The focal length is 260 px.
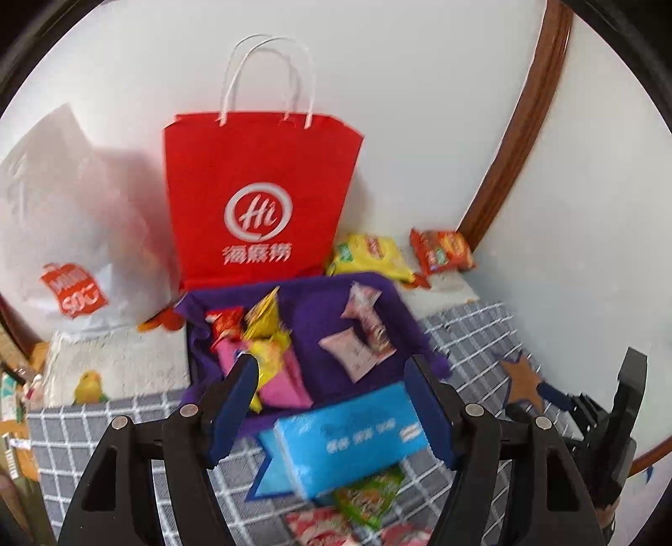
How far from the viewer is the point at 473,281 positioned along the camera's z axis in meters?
0.69

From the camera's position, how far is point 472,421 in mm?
66

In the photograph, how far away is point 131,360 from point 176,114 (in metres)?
0.34

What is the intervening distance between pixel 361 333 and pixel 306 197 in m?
0.22

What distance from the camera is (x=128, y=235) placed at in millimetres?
242

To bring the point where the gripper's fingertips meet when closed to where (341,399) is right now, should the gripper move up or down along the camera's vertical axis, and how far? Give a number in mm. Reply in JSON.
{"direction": "down", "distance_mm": 86}

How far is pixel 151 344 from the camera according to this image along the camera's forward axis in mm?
302

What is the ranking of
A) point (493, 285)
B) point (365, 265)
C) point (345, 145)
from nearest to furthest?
point (345, 145) → point (365, 265) → point (493, 285)

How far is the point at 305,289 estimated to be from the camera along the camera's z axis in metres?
0.42

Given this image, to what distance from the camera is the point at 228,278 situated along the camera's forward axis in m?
0.36

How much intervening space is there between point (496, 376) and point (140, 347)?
59.0cm

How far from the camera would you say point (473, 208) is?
0.61m

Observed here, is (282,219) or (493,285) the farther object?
(493,285)

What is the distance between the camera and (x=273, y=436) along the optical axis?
262 mm

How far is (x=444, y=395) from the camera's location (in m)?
0.08

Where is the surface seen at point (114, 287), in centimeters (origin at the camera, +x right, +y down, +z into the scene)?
(-27.0, -0.6, 23.7)

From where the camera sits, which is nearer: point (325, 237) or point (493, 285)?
point (325, 237)

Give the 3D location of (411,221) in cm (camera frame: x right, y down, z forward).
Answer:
(18.9, -16.7, 58.0)

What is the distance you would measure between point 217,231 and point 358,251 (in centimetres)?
26.4

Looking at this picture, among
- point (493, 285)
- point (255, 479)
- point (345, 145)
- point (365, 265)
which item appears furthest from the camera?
point (493, 285)

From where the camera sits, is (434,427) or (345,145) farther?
(345,145)

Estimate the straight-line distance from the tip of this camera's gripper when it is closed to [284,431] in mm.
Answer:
144

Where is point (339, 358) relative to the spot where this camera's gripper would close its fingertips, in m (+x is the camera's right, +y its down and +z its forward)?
(0.011, 0.056, 0.217)

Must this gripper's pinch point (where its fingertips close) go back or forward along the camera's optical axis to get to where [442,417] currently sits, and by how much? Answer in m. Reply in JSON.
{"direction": "back", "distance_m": 0.059}

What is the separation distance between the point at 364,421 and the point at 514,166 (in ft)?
2.16

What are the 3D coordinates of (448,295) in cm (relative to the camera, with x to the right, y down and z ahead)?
(25.6, 0.9, 52.8)

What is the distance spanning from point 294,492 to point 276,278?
0.30 metres
